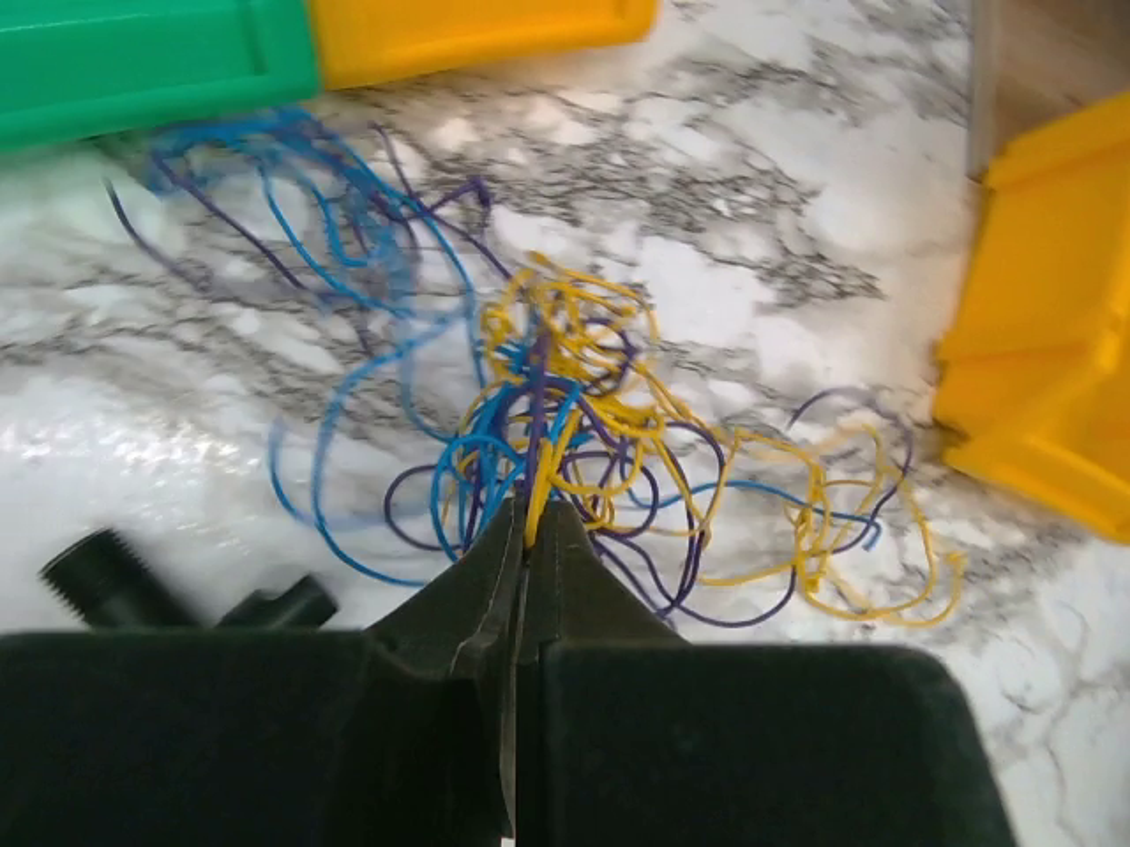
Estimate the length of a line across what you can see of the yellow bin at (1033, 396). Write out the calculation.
Actual span ≈ 16.8 cm
Edges: (1032, 133), (1032, 496)
Span in the image = 496 - 133 = 363 px
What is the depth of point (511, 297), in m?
0.244
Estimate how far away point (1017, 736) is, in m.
0.318
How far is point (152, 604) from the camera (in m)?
0.181
